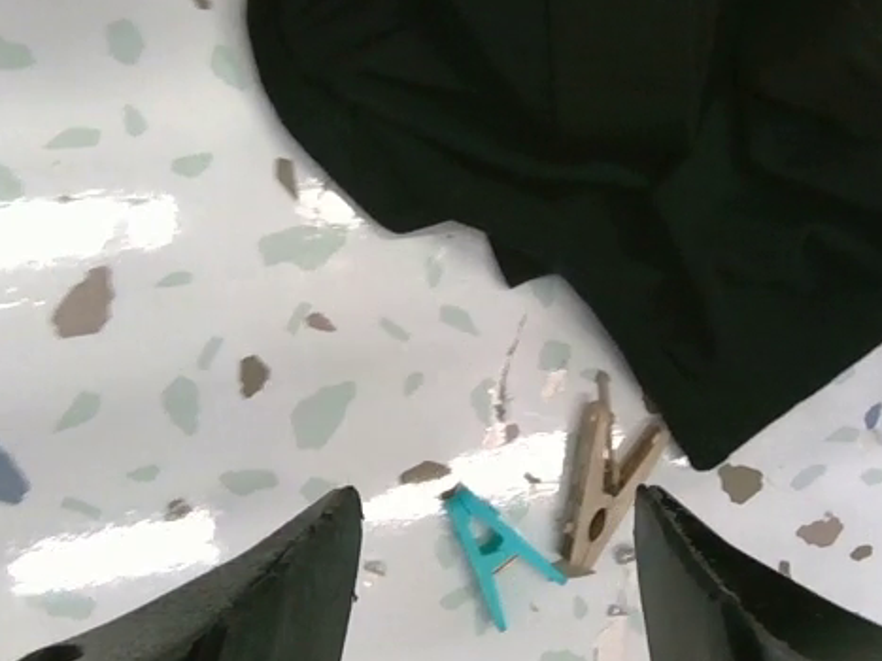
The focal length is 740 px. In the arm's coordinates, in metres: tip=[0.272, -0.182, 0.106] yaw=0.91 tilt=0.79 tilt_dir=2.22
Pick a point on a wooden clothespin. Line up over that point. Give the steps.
Wooden clothespin: at (603, 476)
Where the gripper would land: (435, 426)
Offset right in the image ≈ 0.058 m
Offset up in the image ≈ -0.019 m
Image right, in the arm's axes = (cos(yaw), sin(yaw)) = (cos(0.91), sin(0.91)) = (0.614, 0.790)
Image up, in the arm's axes = (-sin(yaw), cos(yaw)) = (-0.790, 0.614)
Move = offset right × image right + offset up × image up = 0.058 × (0.614, 0.790) + (-0.019) × (-0.790, 0.614) = (0.051, 0.034) m
New position = tip + move = (0.272, -0.182) + (0.051, 0.034) = (0.323, -0.148) m
Distance to move = √(0.051² + 0.034²) = 0.061 m
Already lined up (within 0.02 m)? 0.061 ≥ 0.02, so no
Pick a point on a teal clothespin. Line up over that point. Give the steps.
Teal clothespin: at (493, 554)
Where the gripper would land: (435, 426)
Offset right in the image ≈ 0.019 m
Offset up in the image ≈ -0.042 m
Image right, in the arm's axes = (cos(yaw), sin(yaw)) = (cos(0.91), sin(0.91)) = (0.614, 0.790)
Image up, in the arm's axes = (-sin(yaw), cos(yaw)) = (-0.790, 0.614)
Move = offset right × image right + offset up × image up = 0.019 × (0.614, 0.790) + (-0.042) × (-0.790, 0.614) = (0.045, -0.011) m
New position = tip + move = (0.272, -0.182) + (0.045, -0.011) = (0.317, -0.193) m
Distance to move = √(0.045² + (-0.011)²) = 0.046 m
Already lined up (within 0.02 m)? 0.046 ≥ 0.02, so no
